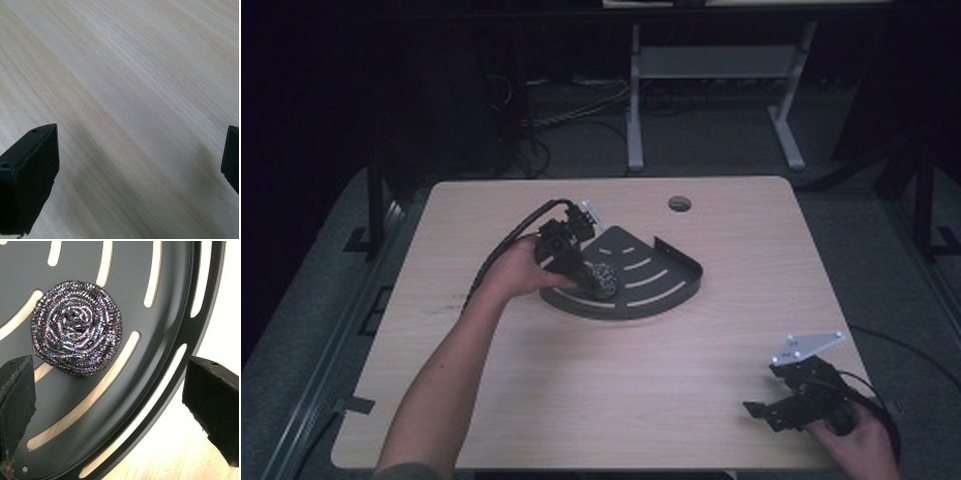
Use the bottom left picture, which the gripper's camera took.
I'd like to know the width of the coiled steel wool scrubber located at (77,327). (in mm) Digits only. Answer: 54
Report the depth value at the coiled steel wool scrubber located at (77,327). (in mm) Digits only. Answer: 129
